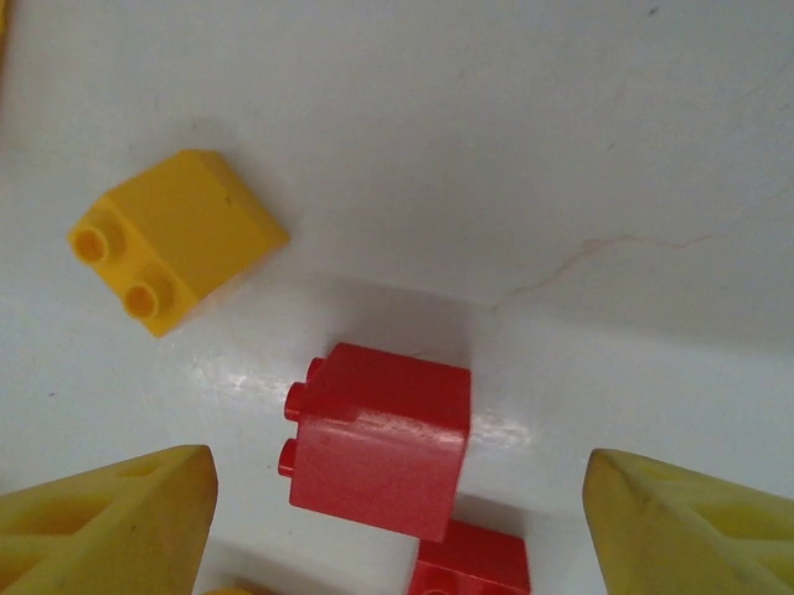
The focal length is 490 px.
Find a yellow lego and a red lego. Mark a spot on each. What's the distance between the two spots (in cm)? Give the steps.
Yellow lego: at (182, 226), depth ≈ 11.1 cm
Red lego: at (374, 459), depth ≈ 10.9 cm
Difference across the image ≈ 6.8 cm
Depth difference = 11.1 − 10.9 = 0.2 cm
Total distance = √(difference across the image² + depth difference²) = √(6.8² + 0.2²) = 6.8 cm
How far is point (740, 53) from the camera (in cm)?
10.5
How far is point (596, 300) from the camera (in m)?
0.123
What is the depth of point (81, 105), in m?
0.131
